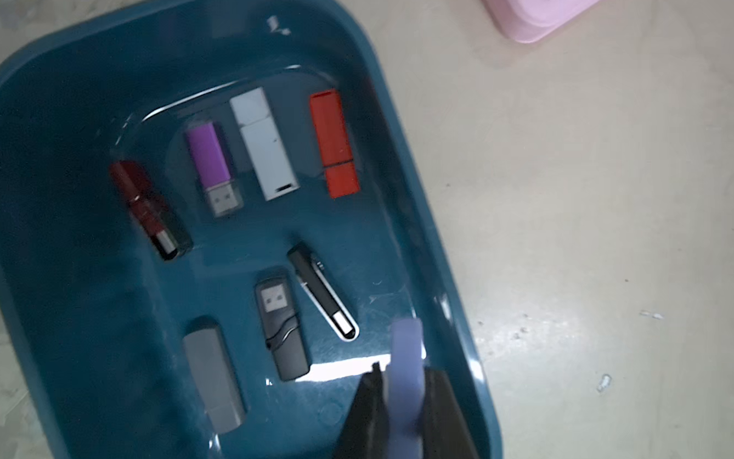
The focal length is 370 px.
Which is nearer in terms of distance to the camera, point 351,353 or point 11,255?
point 11,255

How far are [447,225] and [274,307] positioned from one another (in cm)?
10.7

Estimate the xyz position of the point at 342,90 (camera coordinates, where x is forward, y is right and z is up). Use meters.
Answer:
(0.206, -0.013, 0.075)

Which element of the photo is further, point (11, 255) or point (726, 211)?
point (726, 211)

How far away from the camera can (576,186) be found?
21.0cm

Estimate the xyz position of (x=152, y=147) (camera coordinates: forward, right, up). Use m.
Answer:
(0.215, -0.116, 0.044)

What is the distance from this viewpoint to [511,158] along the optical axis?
209 mm

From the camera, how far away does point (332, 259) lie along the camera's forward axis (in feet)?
0.714

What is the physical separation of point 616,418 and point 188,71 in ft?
1.034

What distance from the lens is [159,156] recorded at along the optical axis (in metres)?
0.215

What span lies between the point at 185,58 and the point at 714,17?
1.034 feet

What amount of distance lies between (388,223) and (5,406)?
0.743 ft

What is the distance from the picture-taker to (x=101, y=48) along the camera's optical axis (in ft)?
0.547

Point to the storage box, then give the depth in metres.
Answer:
(38, 205), 0.174 metres

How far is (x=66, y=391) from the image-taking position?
0.178m

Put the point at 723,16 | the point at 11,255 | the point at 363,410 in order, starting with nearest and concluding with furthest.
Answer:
the point at 363,410
the point at 11,255
the point at 723,16

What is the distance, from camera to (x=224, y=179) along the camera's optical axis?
21.0 centimetres

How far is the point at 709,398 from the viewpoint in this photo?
0.223 metres
